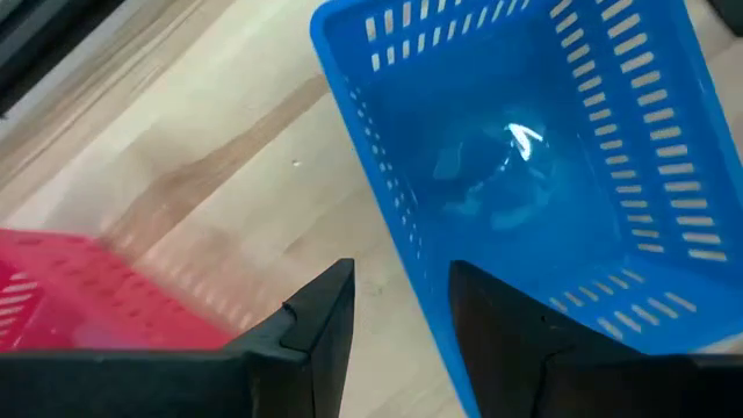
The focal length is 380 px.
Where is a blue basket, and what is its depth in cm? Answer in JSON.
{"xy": [538, 128], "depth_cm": 17.8}
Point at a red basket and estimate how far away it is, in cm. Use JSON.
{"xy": [81, 302], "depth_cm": 13.2}
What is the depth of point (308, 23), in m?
0.176
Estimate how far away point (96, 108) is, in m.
0.181
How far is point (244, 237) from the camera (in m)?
0.184
